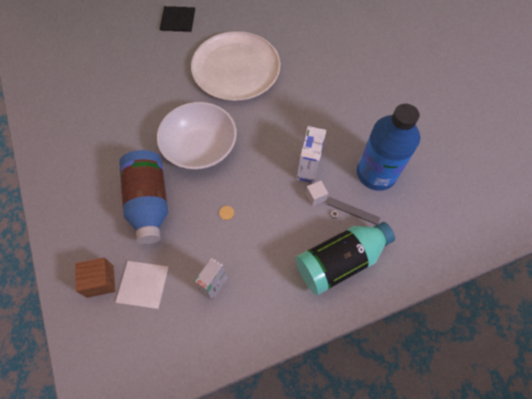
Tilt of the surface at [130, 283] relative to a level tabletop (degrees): 0
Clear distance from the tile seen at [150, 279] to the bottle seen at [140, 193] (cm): 2.7
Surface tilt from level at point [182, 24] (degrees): 0
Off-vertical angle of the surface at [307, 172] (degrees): 0
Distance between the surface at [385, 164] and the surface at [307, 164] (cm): 10.3
